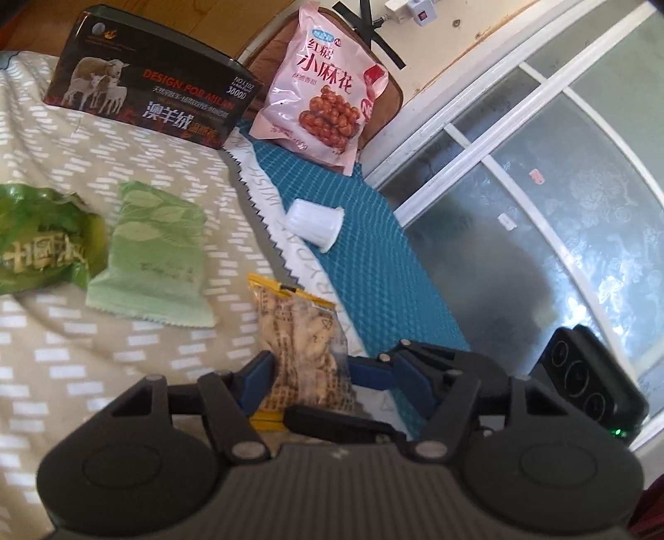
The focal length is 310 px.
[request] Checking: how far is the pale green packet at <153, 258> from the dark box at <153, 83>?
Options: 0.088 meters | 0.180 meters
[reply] 0.180 meters
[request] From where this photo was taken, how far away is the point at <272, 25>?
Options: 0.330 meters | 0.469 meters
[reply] 0.330 meters
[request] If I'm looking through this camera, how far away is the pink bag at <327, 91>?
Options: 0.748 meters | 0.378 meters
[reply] 0.378 meters
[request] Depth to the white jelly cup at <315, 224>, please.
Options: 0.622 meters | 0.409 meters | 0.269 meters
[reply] 0.269 meters
